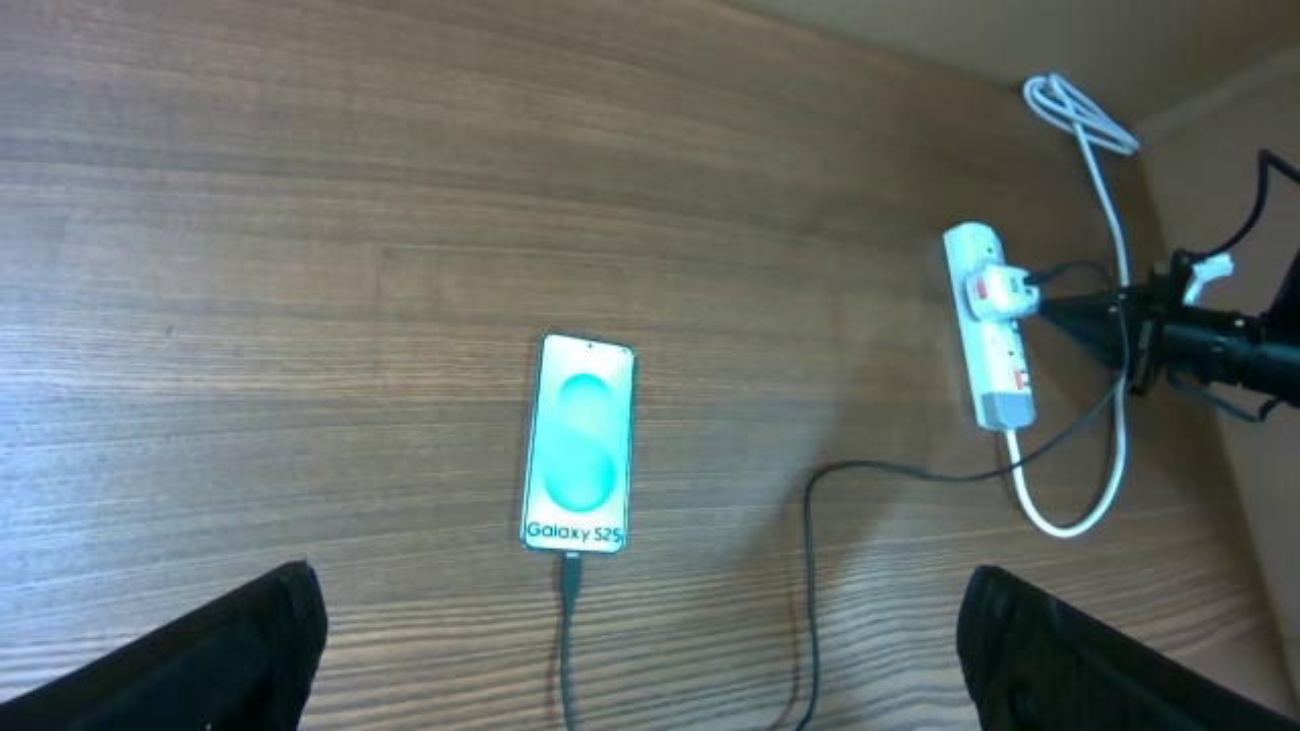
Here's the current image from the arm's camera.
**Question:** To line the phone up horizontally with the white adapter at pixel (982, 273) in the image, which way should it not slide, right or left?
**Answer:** Left

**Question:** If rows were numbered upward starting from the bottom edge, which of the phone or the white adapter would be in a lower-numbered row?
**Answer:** The phone

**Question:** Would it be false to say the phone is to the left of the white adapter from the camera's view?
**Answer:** No

